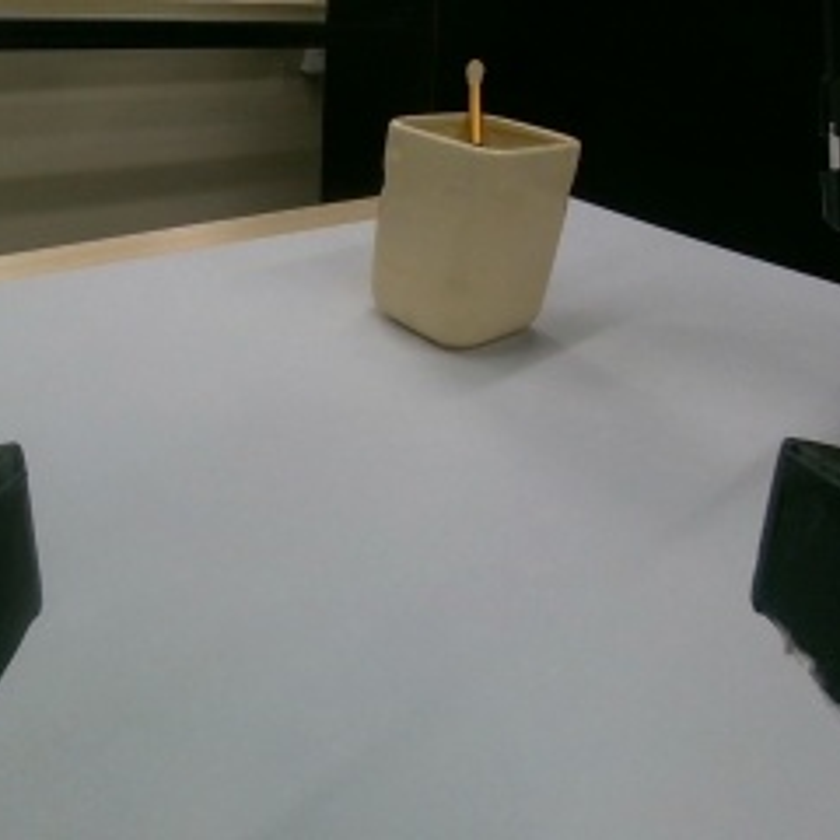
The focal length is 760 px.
> Width of the beige cup at [470, 222] please. In mm, please. Answer in JSON.
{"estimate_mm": 97}
